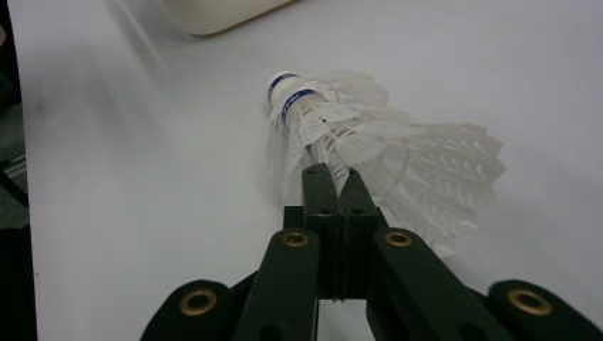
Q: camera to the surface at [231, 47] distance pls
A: Approximately 25.5 cm
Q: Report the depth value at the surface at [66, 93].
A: Approximately 24.4 cm
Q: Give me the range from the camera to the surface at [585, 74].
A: Approximately 18.8 cm
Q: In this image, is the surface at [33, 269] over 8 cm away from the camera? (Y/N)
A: Y
